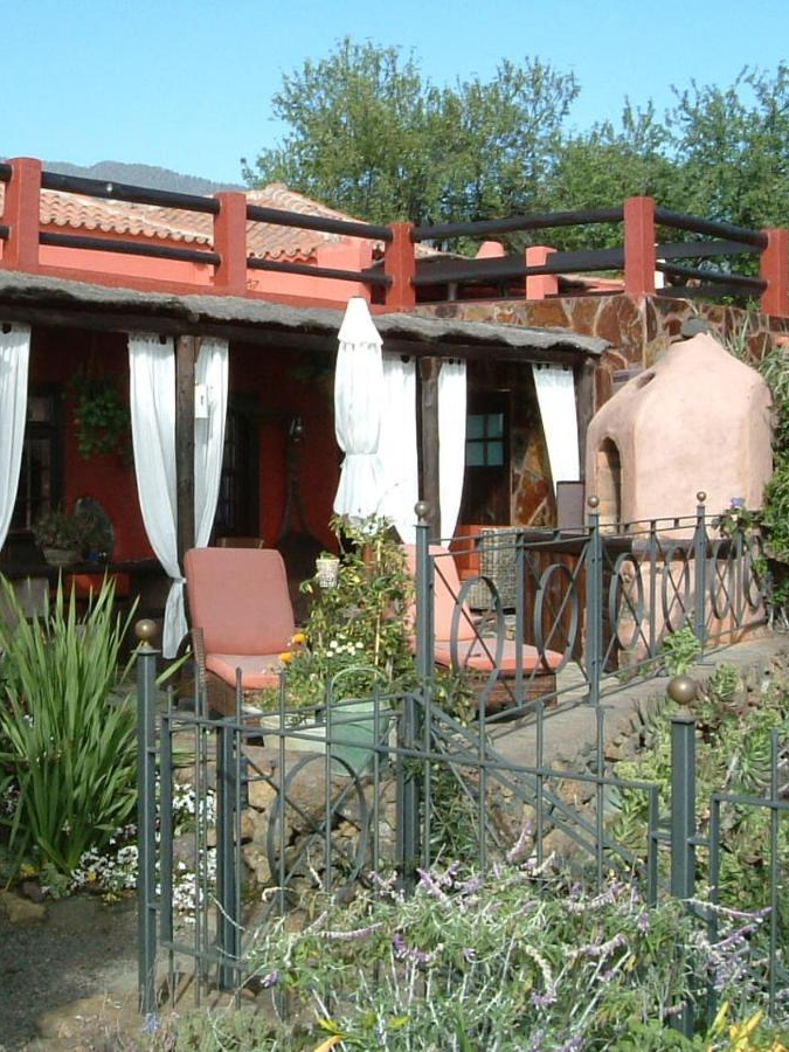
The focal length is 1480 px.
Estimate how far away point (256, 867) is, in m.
5.469
